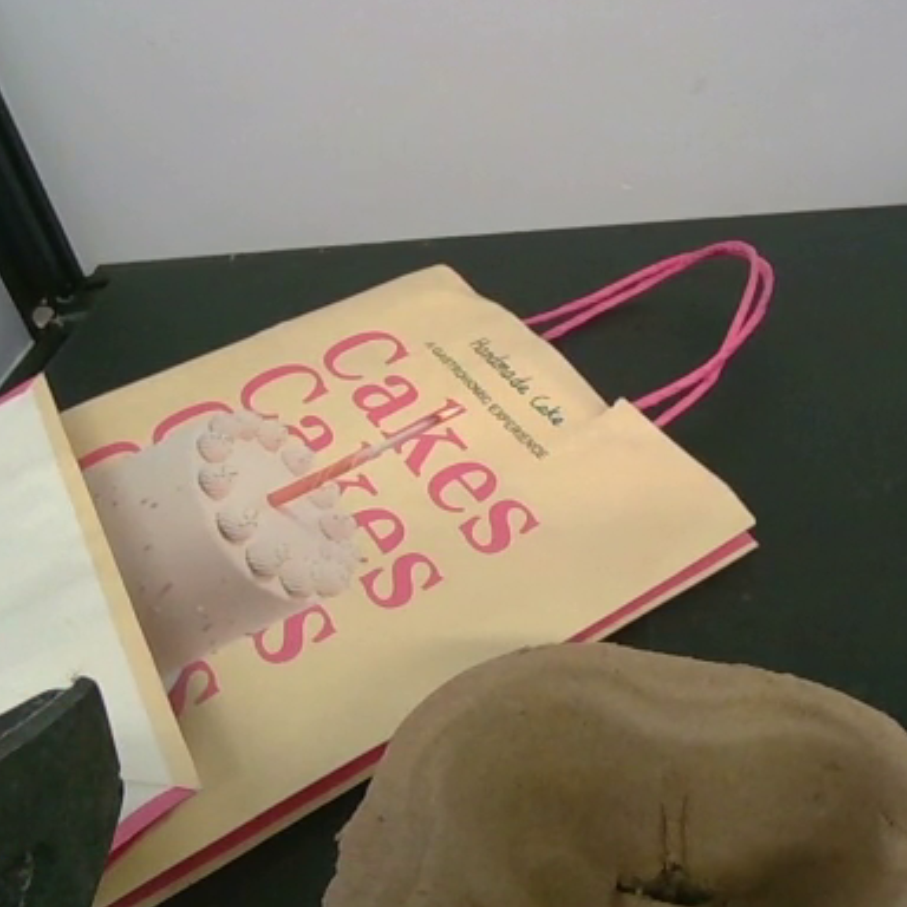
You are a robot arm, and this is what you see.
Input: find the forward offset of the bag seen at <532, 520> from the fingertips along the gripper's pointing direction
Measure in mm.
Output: Around 176mm to go.
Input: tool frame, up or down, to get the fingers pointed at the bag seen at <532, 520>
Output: Shift down.
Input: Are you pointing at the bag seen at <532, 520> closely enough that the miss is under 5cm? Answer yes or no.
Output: no
